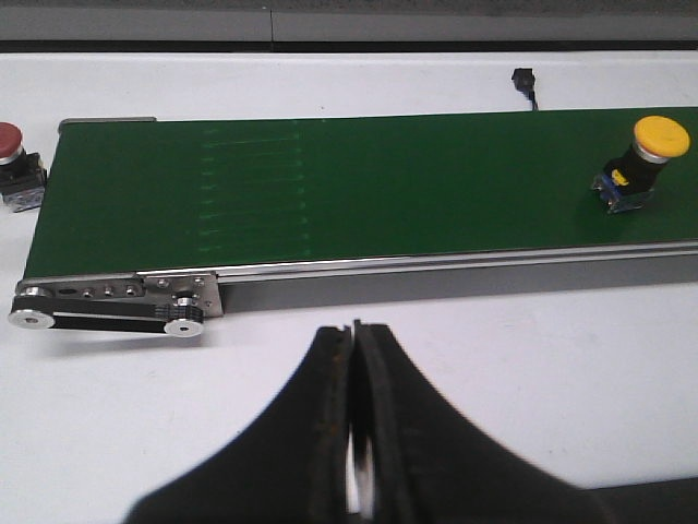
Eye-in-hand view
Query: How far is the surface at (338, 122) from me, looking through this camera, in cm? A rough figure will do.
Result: 47 cm.
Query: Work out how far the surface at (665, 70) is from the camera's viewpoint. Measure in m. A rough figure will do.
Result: 0.65 m.
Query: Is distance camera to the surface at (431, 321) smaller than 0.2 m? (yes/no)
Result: No.
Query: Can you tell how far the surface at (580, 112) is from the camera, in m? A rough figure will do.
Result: 0.49 m.
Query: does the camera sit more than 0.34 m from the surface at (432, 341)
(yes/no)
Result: Yes.
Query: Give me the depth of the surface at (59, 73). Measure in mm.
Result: 575 mm.
